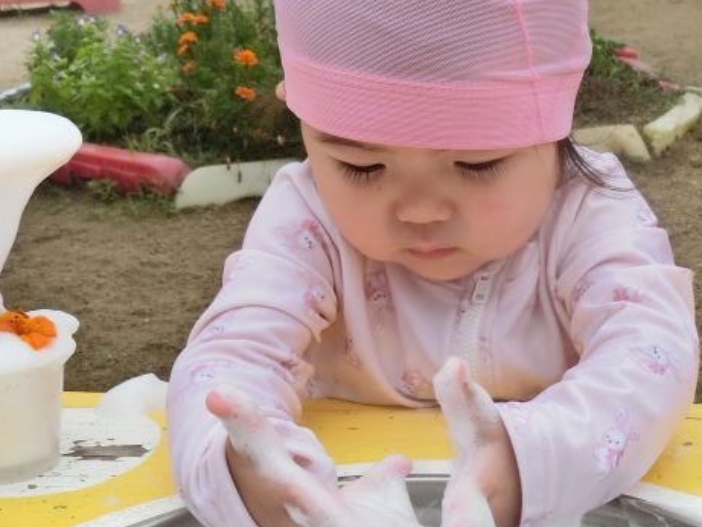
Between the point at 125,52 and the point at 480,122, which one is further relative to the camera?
the point at 125,52

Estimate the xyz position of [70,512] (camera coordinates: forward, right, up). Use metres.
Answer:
(1.30, -0.25, -0.23)

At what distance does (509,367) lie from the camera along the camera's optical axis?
151cm

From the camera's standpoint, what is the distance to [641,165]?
5.64 m

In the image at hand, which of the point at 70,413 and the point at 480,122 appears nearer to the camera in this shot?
the point at 480,122

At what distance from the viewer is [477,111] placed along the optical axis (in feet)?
3.97

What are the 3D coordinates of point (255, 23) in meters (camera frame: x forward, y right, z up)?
(5.98, -0.39, 1.00)

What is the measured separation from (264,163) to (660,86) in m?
2.15

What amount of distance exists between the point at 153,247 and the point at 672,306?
12.4 ft

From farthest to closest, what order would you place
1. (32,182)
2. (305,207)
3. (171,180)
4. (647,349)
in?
(171,180) → (305,207) → (647,349) → (32,182)

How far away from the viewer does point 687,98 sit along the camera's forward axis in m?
6.38

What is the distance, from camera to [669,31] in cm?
883

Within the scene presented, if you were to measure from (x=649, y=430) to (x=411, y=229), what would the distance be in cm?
29

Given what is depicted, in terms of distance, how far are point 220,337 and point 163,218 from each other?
4004 mm

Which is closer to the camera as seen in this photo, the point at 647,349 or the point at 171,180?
the point at 647,349

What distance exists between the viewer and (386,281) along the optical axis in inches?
60.7

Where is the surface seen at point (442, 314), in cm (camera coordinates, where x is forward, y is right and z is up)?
(152, 10, -6)

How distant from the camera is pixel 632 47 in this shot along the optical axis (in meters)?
8.16

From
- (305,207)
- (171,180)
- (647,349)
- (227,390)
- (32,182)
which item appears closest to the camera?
(32,182)

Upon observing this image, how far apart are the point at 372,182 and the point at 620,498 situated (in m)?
0.37

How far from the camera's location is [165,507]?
4.25 feet

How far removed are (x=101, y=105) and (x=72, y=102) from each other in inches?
6.3

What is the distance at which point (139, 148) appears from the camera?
5.88 meters
